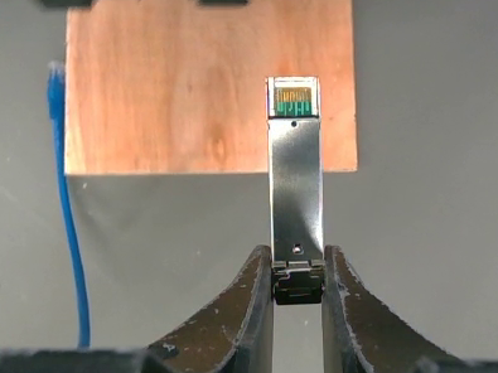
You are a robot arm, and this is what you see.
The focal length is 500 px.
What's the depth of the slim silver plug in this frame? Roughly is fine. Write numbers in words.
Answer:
one hundred twenty-seven millimetres
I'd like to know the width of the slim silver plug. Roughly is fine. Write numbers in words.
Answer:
thirteen millimetres
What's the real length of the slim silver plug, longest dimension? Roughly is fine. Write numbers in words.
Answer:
fifty-nine millimetres
